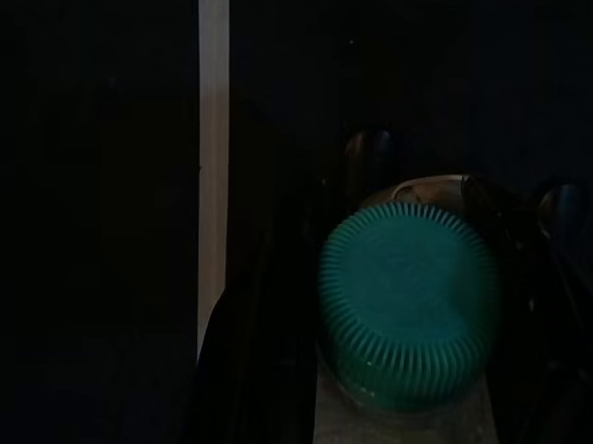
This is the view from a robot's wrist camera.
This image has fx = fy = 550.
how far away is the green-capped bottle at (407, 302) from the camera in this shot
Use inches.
Looks like 3.1 inches.
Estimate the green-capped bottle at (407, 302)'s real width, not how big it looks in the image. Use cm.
2.7 centimeters or so.
